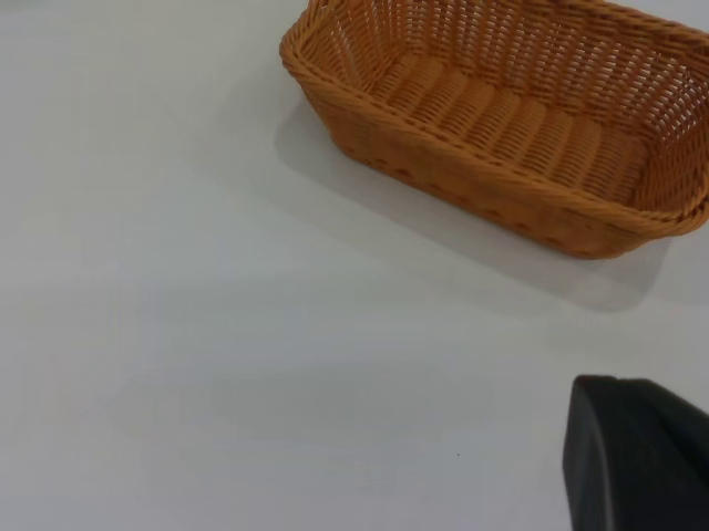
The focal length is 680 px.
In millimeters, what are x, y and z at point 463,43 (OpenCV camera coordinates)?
(84, -191, 567)

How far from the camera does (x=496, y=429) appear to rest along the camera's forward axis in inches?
16.43

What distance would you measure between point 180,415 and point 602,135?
0.38 meters

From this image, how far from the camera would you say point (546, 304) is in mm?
466

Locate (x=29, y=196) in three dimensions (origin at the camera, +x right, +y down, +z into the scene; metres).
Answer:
(-0.243, -0.056, 0.500)

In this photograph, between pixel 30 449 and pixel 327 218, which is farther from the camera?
pixel 327 218

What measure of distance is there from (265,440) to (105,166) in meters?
0.25

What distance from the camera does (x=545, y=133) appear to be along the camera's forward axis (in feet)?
1.77

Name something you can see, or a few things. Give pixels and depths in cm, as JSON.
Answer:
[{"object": "brown basket", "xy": [500, 200], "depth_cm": 45.9}]

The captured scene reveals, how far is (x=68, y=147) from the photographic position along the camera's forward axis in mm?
526

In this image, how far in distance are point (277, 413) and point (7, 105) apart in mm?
346

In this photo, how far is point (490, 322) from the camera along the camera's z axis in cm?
45.7

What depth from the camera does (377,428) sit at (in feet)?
1.36

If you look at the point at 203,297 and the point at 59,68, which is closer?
the point at 203,297

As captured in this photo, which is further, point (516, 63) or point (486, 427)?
point (516, 63)

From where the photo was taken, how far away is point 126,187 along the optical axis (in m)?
0.51

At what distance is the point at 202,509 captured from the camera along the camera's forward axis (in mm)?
385

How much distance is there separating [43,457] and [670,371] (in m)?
0.39
